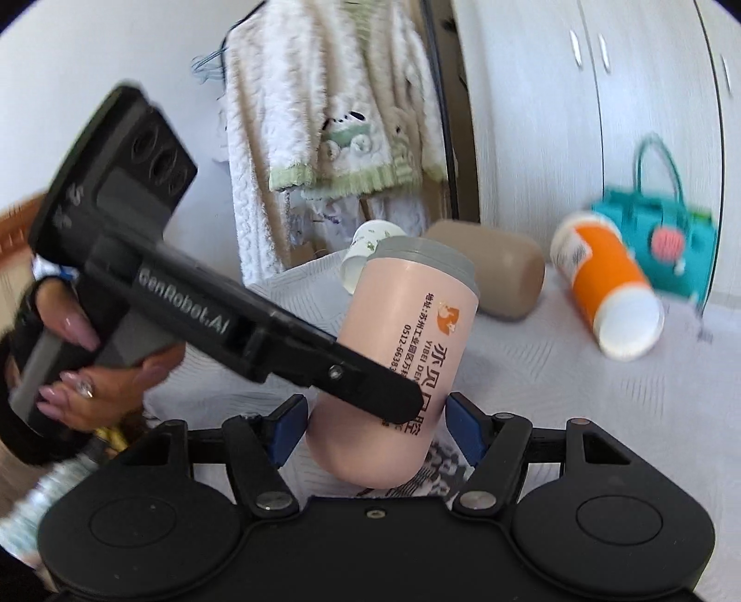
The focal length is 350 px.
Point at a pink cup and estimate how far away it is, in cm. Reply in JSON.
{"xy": [410, 316], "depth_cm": 12.6}
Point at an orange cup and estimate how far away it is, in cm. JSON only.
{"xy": [616, 299], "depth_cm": 20.7}
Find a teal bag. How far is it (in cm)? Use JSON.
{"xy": [667, 255], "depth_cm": 48.9}
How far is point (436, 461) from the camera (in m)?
0.18
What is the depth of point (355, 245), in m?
0.38
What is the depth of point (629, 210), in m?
0.52
